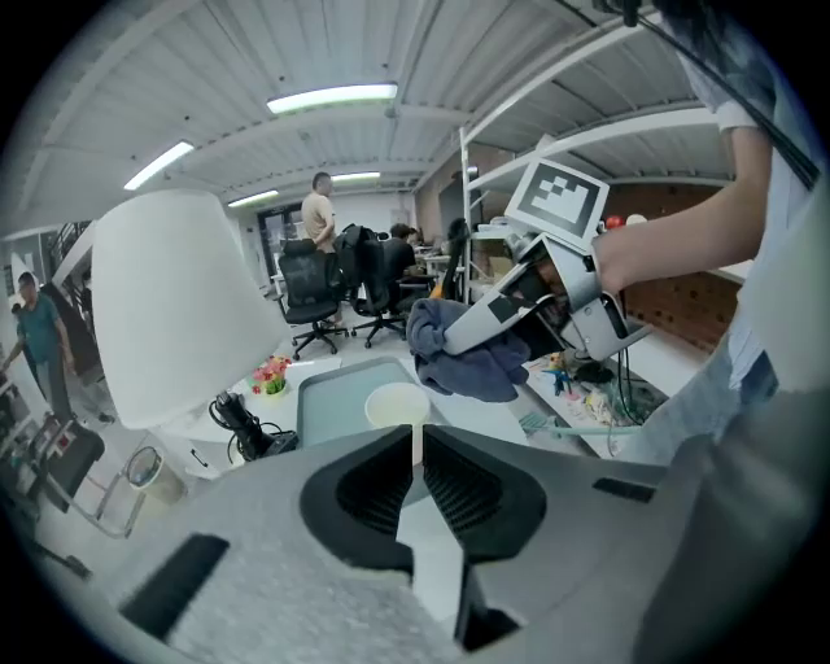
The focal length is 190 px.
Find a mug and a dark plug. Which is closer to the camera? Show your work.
Mug: at (398, 403), depth: about 24.2 cm
Dark plug: at (245, 428), depth: about 19.6 cm
Depths: 19.6 < 24.2
Closer: dark plug
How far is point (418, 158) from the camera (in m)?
3.233
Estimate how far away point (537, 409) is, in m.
1.049
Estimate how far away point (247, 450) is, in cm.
19.5
